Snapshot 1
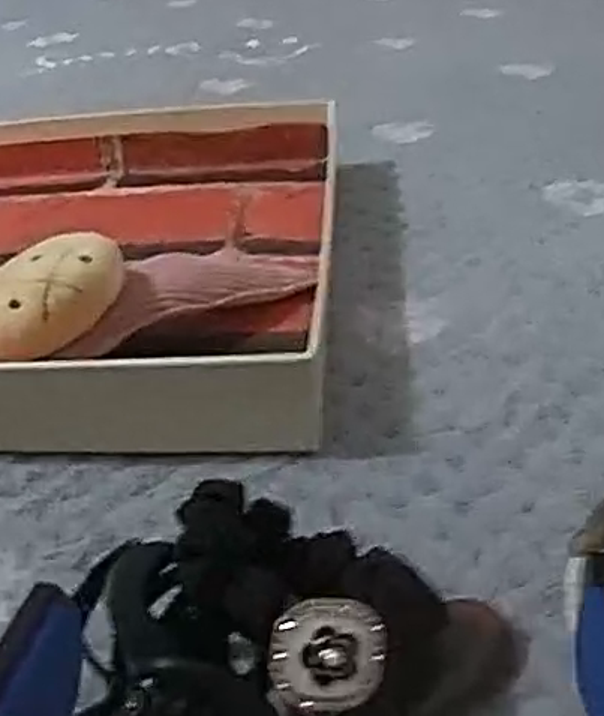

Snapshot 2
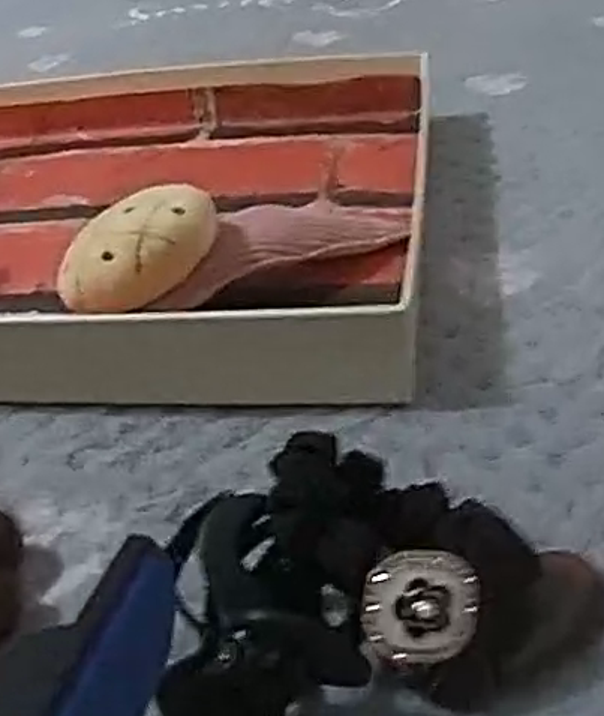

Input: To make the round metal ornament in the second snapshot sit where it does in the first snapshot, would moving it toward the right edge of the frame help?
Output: No
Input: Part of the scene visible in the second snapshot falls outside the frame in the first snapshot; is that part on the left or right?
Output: Left
